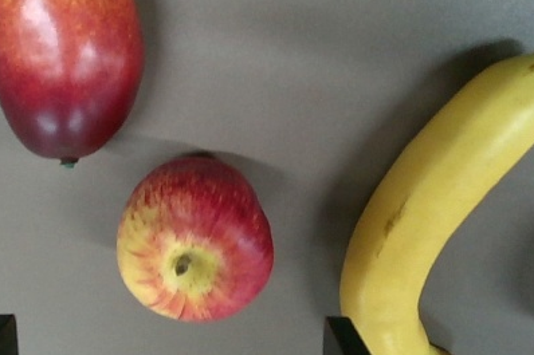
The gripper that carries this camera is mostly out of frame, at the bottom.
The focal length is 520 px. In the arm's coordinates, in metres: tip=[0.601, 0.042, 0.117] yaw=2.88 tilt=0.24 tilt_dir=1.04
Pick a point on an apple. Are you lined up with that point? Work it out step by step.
Apple: pixel (193, 229)
Spot straight below the gripper: (187, 246)
Gap right in the image ≈ 0.003 m
Gap up in the image ≈ 0.009 m
Image right, in the arm's axes = (cos(yaw), sin(yaw)) = (cos(2.88), sin(2.88)) = (-0.966, 0.259)
Image up, in the arm's axes = (-sin(yaw), cos(yaw)) = (-0.259, -0.966)
Move = gap right · image right + gap up · image up = 0.003 · (-0.966, 0.259) + 0.009 · (-0.259, -0.966) = (-0.005, -0.008) m
New position = tip + move = (0.601, 0.042) + (-0.005, -0.008) = (0.596, 0.034) m
Distance to move = √((-0.005)² + (-0.008)²) = 0.009 m
Lined up (within 0.02 m)? 0.009 < 0.02, so yes
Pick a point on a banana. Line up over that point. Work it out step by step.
Banana: pixel (495, 118)
Spot straight below the gripper: (187, 246)
Gap right in the image ≈ 0.132 m
Gap up in the image ≈ 0.050 m
Image right, in the arm's axes = (cos(yaw), sin(yaw)) = (cos(2.88), sin(2.88)) = (-0.966, 0.259)
Image up, in the arm's axes = (-sin(yaw), cos(yaw)) = (-0.259, -0.966)
Move = gap right · image right + gap up · image up = 0.132 · (-0.966, 0.259) + 0.050 · (-0.259, -0.966) = (-0.140, -0.014) m
New position = tip + move = (0.601, 0.042) + (-0.140, -0.014) = (0.461, 0.028) m
Distance to move = √((-0.140)² + (-0.014)²) = 0.141 m
Lined up already (within 0.02 m)? 0.141 ≥ 0.02, so no
